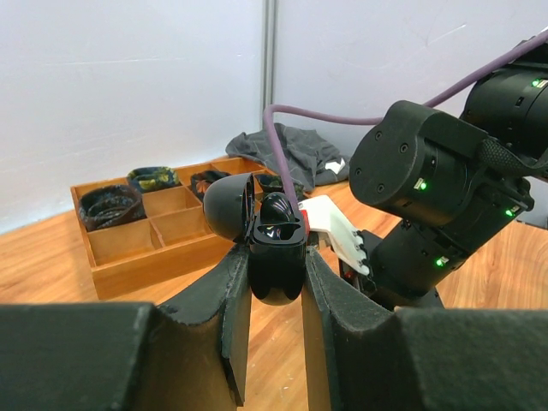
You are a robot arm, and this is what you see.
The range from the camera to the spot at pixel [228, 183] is 4.7 in.
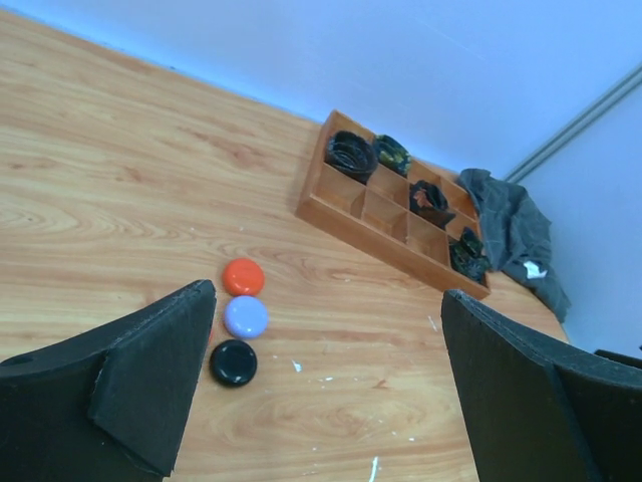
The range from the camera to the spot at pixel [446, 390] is 21.3 in.
